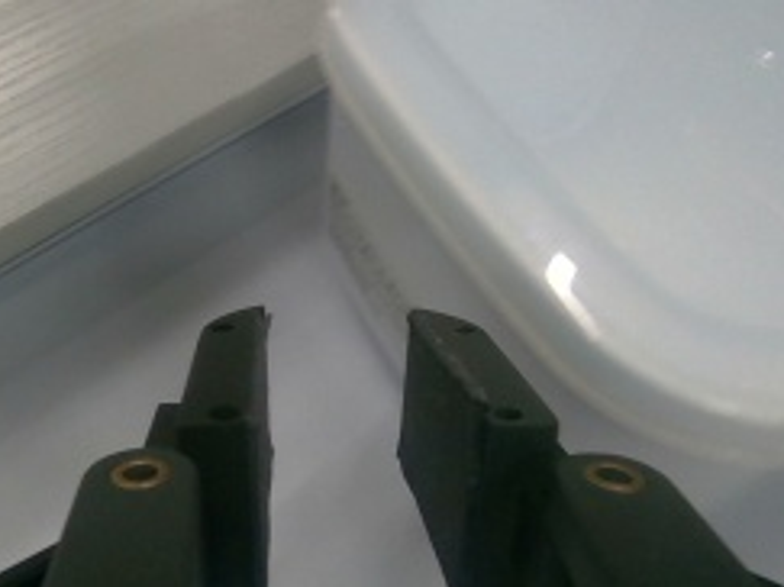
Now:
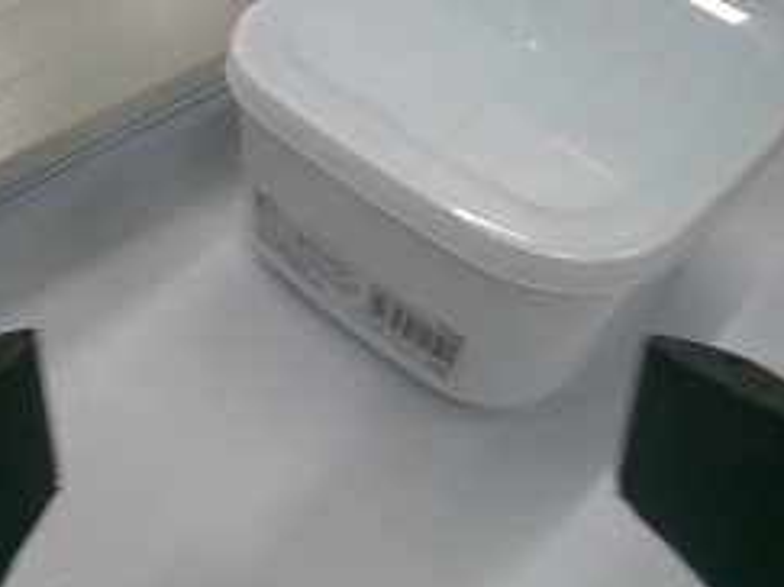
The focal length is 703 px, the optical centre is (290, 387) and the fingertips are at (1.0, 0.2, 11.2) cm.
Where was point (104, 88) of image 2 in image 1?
[163, 104]
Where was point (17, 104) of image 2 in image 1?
[53, 128]
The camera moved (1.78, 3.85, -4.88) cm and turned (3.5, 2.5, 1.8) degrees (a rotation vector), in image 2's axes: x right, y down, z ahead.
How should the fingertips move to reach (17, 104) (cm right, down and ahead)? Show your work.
Same point in image 1: (53, 128)
Lens distortion: small
Corrected for the turn = (53, 128) rotated by (-3.5, -2.5, -1.8) degrees = (16, 180)
Shift in y = 180 - 104 = 76 px
Pixels from centre = 180 - 387 = -207 px
Depth = (focal length × move down - pixels from centre × move ahead) / shift = (703 × 3.85 - (-207) × (-4.88)) / 76 = (2706.55 - 1010.16) / 76 = 1696.39 / 76 = 22.3 cm
Right of the camera = (x - centre x) × depth / focal length = (17 - 290) × 22.3 / 703 = -8.7 cm
Down from the camera = (y - centre y) × depth / focal length = (104 - 387) × 22.3 / 703 = -9.0 cm
From the fingertips = (right, down, depth) - fingertips = (-8.7, -9.0, 22.3) - (1.0, 0.2, 11.2) = (-9.7, -9.2, 11.1) cm
Between the fingers? no
